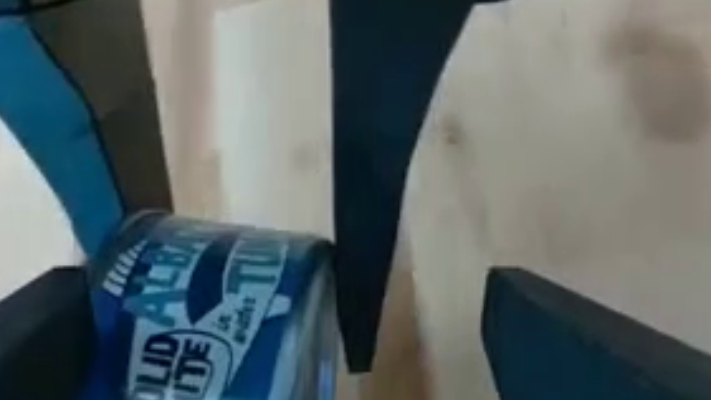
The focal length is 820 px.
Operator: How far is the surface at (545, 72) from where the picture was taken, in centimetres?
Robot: 20.8
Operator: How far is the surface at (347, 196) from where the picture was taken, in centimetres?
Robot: 12.7
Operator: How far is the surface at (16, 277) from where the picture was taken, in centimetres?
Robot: 21.2
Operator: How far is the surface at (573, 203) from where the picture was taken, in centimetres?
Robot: 19.3
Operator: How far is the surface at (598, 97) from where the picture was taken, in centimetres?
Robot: 20.2
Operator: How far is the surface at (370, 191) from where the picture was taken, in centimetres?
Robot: 12.8
